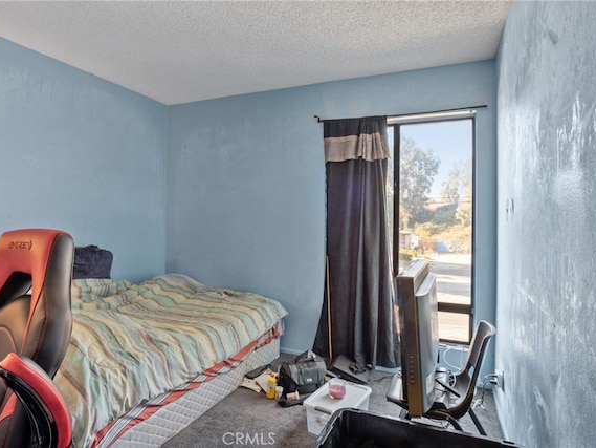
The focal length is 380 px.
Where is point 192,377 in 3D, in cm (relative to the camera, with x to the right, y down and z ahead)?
(-66, 95, 234)

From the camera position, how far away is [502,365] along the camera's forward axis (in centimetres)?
244

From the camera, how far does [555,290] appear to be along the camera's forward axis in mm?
1225

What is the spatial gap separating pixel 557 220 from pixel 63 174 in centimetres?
339

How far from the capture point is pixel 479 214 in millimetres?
3008

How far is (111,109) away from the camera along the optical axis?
3533 millimetres

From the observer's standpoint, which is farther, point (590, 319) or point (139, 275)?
point (139, 275)

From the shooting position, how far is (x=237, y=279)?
388 cm

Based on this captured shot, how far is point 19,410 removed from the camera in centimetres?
100

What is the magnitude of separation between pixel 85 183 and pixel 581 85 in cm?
349

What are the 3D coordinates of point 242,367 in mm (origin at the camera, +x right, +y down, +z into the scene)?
(-436, 1122, 2948)

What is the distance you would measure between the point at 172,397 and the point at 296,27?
2.46 metres

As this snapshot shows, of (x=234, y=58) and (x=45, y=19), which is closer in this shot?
(x=45, y=19)

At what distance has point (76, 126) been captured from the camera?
10.5 feet

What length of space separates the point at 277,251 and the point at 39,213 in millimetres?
2021

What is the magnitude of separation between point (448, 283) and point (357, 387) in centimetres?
124

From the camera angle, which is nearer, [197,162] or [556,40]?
[556,40]

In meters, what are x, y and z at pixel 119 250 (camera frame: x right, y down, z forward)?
(-1.74, 0.26, 3.65)

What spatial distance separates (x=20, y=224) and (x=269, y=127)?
7.38 ft

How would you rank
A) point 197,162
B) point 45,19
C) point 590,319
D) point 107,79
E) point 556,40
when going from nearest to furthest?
point 590,319
point 556,40
point 45,19
point 107,79
point 197,162

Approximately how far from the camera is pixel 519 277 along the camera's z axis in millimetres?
1897

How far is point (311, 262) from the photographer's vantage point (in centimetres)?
357

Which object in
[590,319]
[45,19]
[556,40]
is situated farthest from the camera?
[45,19]
